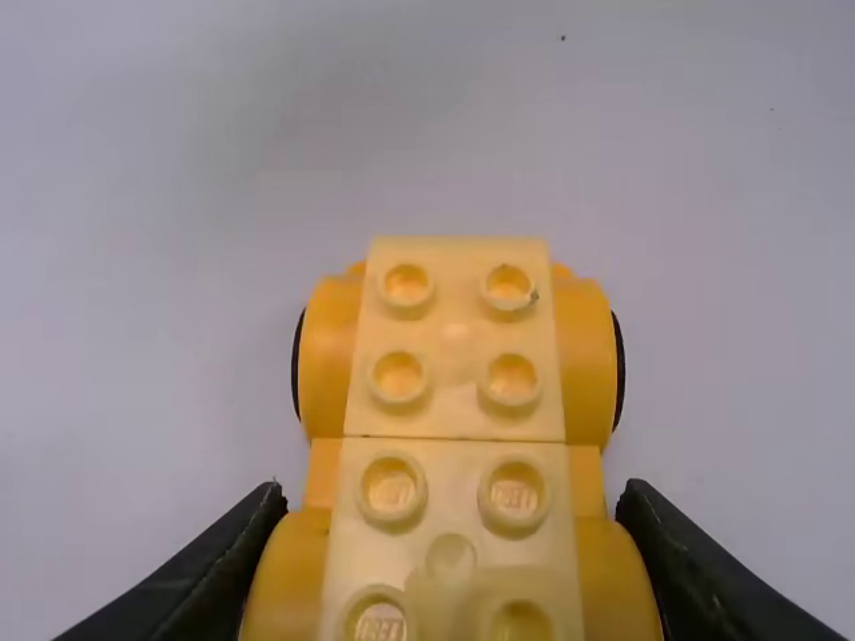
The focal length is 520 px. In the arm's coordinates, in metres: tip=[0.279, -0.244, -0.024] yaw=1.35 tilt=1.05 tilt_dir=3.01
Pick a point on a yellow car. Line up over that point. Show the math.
Yellow car: pixel (456, 342)
Where the gripper would land: (441, 514)
Offset right in the image ≈ 0.007 m
Offset up in the image ≈ 0.019 m
Image right, in the arm's axes = (cos(yaw), sin(yaw)) = (cos(1.35), sin(1.35)) = (0.219, 0.976)
Image up, in the arm's axes = (-sin(yaw), cos(yaw)) = (-0.976, 0.219)
Move = offset right · image right + offset up · image up = 0.007 · (0.219, 0.976) + 0.019 · (-0.976, 0.219) = (-0.017, 0.011) m
New position = tip + move = (0.279, -0.244) + (-0.017, 0.011) = (0.262, -0.233) m
Length of the move = √((-0.017)² + 0.011²) = 0.02025 m
Already lined up (within 0.02 m)? 0.02025 ≥ 0.02, so no
